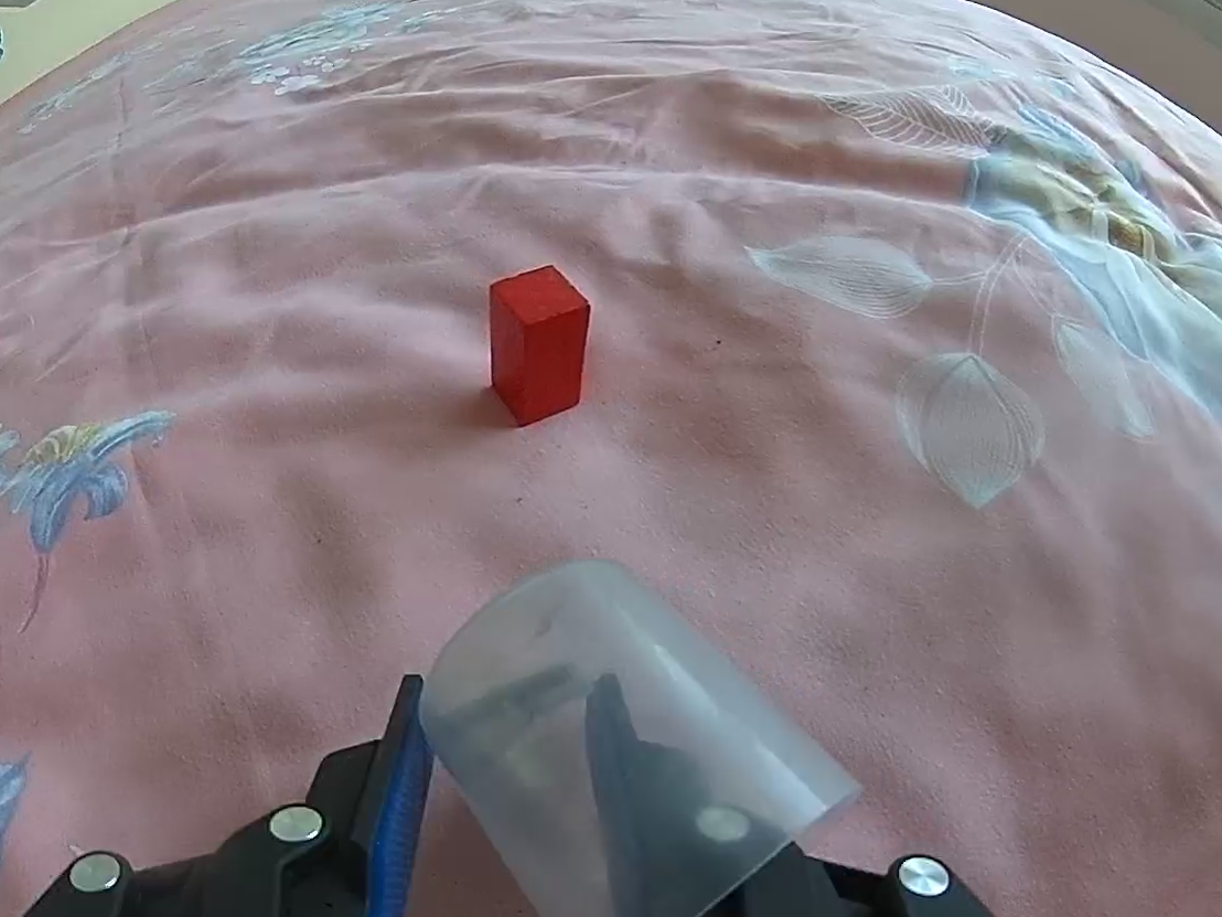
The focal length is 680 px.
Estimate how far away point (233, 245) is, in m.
0.268
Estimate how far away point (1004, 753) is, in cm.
11.4
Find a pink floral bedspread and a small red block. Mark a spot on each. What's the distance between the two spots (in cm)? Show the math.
Pink floral bedspread: pixel (95, 512), depth: about 18.5 cm
Small red block: pixel (536, 308), depth: about 16.8 cm
Offset in the image plane: about 14.8 cm
Depth offset = 18.5 - 16.8 = 1.7 cm
Distance = sqrt(offset in the image plane^2 + depth offset^2) = sqrt(14.8^2 + 1.7^2) = 14.9 cm
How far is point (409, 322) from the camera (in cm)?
21.7
